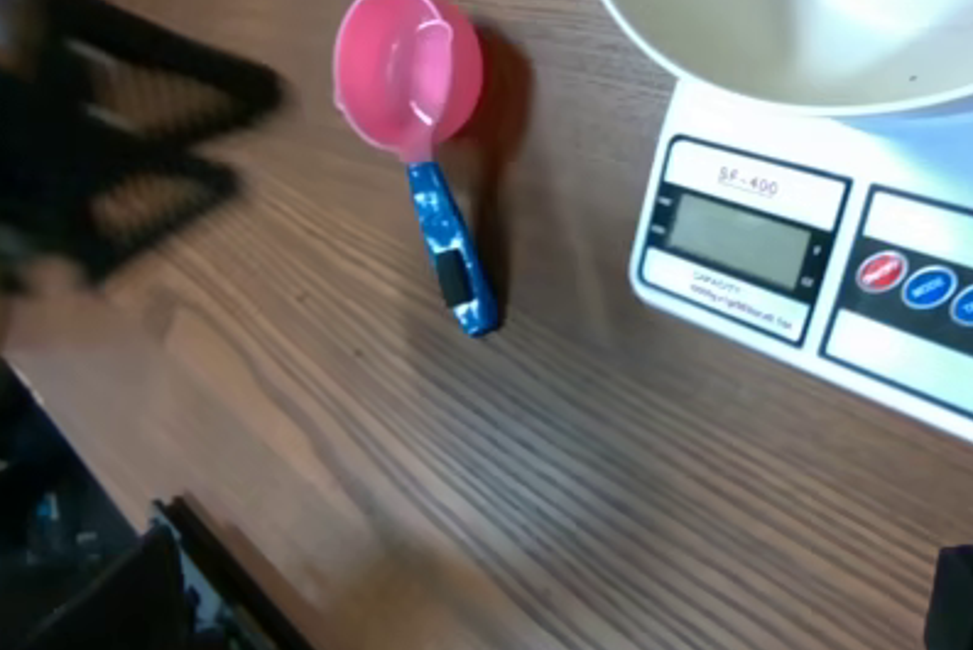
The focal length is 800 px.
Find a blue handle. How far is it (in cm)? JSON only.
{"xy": [454, 253], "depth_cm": 35.3}
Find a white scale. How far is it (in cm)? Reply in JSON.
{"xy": [922, 253], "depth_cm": 22.7}
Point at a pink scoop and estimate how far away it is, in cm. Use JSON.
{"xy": [410, 57], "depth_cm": 38.2}
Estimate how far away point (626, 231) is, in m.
0.318
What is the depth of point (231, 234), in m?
0.514
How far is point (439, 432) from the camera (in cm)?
38.1
